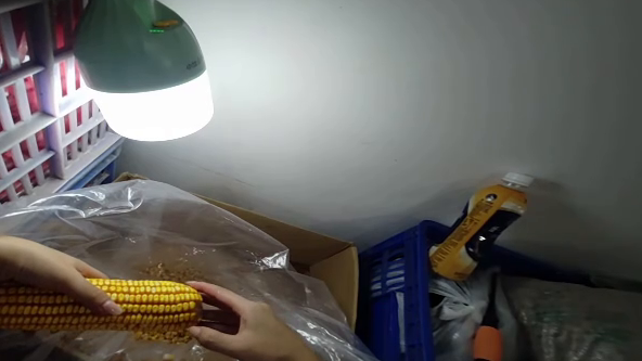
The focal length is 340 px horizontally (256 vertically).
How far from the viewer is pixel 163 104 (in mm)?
290

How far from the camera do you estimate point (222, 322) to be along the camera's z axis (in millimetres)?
319

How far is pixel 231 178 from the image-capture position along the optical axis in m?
0.62

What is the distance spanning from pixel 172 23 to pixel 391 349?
0.57 meters

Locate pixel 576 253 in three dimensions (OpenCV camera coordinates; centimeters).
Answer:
(40.7, 16.2, 66.7)

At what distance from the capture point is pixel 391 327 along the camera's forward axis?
20.88 inches

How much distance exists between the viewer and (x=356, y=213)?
25.96 inches

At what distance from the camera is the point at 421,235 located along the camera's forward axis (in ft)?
1.98

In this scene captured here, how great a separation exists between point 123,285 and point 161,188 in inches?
6.05

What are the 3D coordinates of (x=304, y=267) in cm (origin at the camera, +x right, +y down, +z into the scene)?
(-3.9, 24.8, 73.6)

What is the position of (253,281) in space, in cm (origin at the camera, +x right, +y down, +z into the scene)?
(-11.6, 22.8, 56.3)

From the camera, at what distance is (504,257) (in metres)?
0.70

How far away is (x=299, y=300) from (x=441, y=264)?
226 millimetres

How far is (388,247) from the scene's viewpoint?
665mm

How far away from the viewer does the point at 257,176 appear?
0.62m

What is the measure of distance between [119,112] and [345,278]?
508 millimetres
